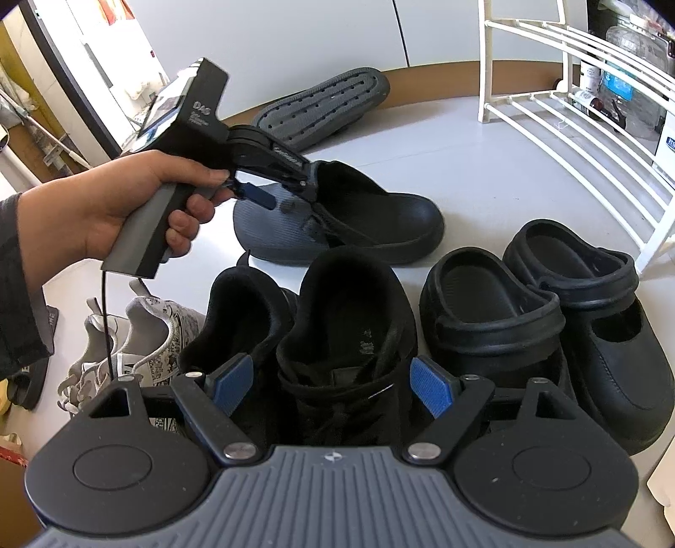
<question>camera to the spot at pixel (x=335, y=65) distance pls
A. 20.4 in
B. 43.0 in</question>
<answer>A.</answer>
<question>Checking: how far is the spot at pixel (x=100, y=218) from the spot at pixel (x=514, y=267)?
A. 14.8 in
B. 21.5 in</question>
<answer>A.</answer>
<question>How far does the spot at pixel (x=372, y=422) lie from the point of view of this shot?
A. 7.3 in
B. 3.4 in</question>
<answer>A.</answer>
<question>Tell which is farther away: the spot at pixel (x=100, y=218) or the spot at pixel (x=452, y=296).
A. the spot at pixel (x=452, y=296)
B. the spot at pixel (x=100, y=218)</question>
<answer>A.</answer>
